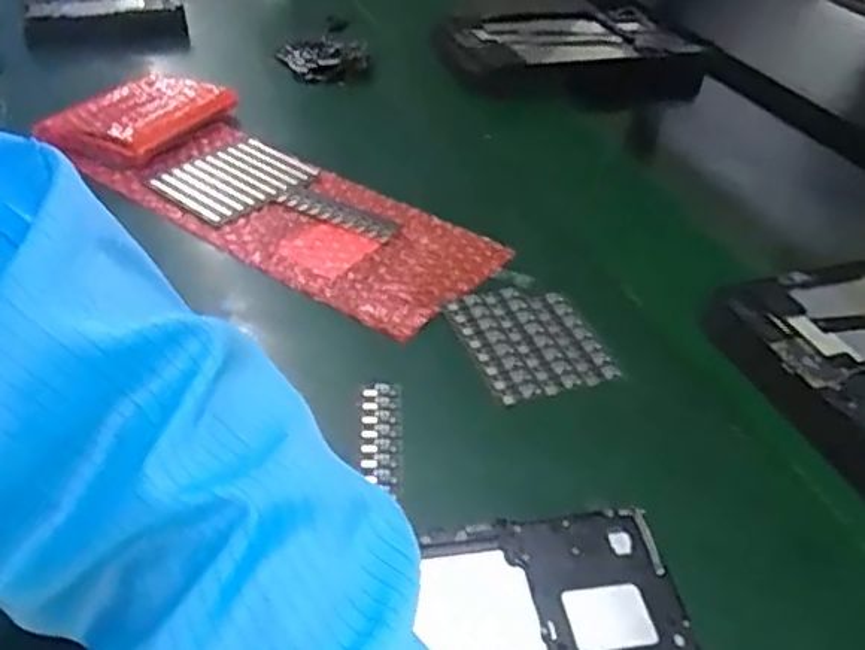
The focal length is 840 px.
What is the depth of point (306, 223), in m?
0.60
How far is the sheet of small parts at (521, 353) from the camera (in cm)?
49.1
